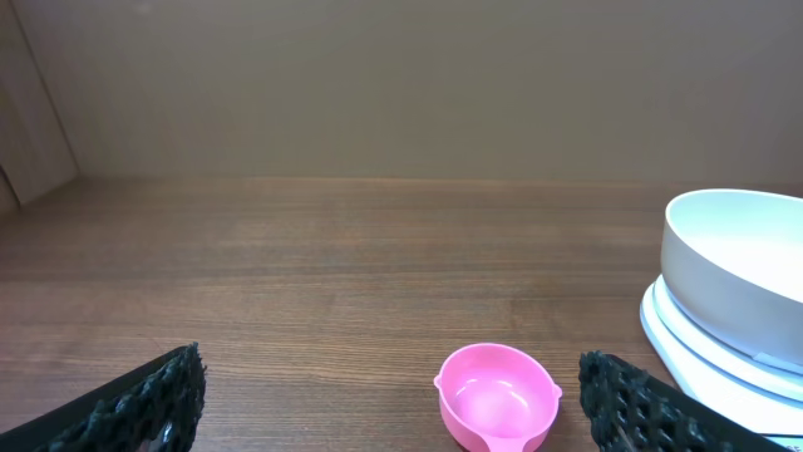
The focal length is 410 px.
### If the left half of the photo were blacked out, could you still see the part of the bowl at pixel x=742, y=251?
yes

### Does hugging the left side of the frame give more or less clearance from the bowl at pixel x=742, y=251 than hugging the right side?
more

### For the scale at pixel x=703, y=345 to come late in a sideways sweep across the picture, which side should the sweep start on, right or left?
left

